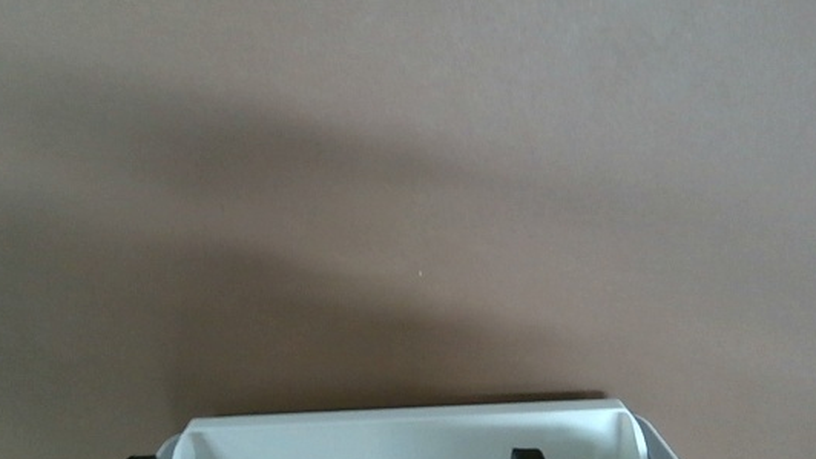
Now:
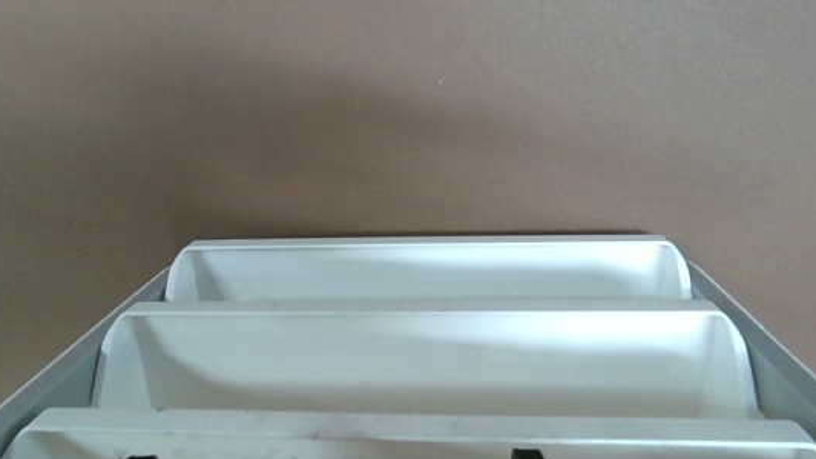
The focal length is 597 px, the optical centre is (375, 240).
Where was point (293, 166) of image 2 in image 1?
[287, 349]
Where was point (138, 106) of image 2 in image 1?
[140, 301]
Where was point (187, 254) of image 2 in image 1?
[189, 436]
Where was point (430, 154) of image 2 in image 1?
[411, 335]
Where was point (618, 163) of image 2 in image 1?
[576, 337]
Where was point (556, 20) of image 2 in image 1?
[517, 224]
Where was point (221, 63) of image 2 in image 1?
[220, 263]
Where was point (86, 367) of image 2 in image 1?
out of view
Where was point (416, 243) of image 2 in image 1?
[403, 416]
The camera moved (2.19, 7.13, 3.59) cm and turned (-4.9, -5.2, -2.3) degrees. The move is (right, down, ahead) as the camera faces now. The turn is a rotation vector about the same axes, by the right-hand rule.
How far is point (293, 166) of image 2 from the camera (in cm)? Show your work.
Same point in image 1: (287, 349)
Lens distortion: small
Corrected for the turn = (287, 349) rotated by (4.9, 5.2, 2.3) degrees = (339, 294)
Shift in y = 294 - 166 = 128 px
Pixels from centre = 294 - 240 = 54 px
Depth = (focal length · move down - pixels from centre · move ahead) / shift = (597 · 7.13 - 54 · 3.59) / 128 = (4256.61 - 193.86) / 128 = 4062.75 / 128 = 31.7 cm
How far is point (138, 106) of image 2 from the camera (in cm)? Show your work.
Same point in image 1: (140, 301)
Lens distortion: small
Corrected for the turn = (140, 301) rotated by (4.9, 5.2, 2.3) degrees = (200, 241)
Shift in y = 241 - 106 = 135 px
Pixels from centre = 241 - 240 = 1 px
Depth = (focal length · move down - pixels from centre · move ahead) / shift = (597 · 7.13 - 1 · 3.59) / 135 = (4256.61 - 3.59) / 135 = 4253.02 / 135 = 31.5 cm
